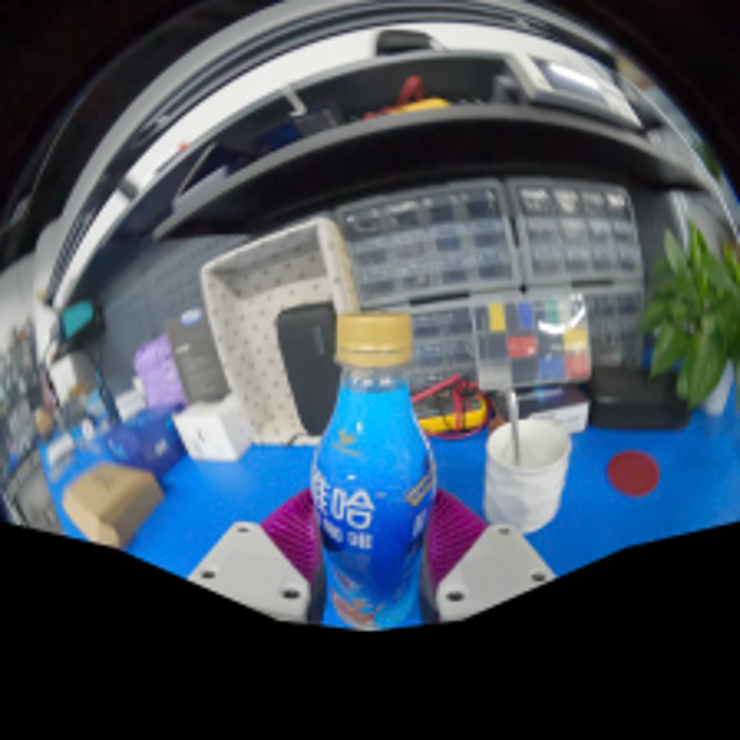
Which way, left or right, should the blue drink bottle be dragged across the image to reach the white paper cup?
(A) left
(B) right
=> (B)
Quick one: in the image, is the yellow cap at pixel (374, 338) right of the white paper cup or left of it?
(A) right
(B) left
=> (B)
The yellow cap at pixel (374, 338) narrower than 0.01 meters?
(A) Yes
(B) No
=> (B)
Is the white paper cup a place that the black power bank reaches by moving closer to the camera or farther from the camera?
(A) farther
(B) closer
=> (B)
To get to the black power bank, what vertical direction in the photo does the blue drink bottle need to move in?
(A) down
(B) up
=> (B)
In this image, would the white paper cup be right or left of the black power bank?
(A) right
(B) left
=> (A)
